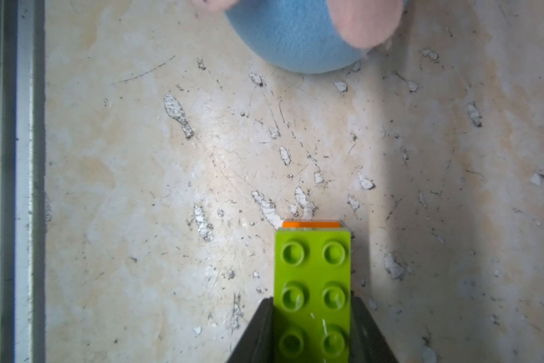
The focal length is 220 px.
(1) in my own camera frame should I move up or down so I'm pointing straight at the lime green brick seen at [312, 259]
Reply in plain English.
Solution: Go up to aim at the lime green brick seen at [312, 259].
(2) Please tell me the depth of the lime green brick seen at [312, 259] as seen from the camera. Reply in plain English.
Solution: Somewhere near 77mm.
